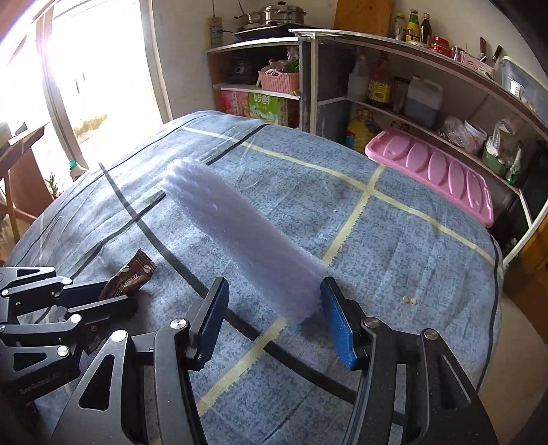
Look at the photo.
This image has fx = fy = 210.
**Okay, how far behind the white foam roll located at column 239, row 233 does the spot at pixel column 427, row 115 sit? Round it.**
20 inches

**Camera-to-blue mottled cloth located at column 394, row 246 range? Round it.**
5 inches

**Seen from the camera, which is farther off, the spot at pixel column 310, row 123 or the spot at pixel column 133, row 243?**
The spot at pixel column 310, row 123

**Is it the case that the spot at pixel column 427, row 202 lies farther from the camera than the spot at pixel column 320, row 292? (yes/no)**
Yes

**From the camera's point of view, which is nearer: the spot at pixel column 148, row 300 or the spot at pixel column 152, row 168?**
The spot at pixel column 148, row 300

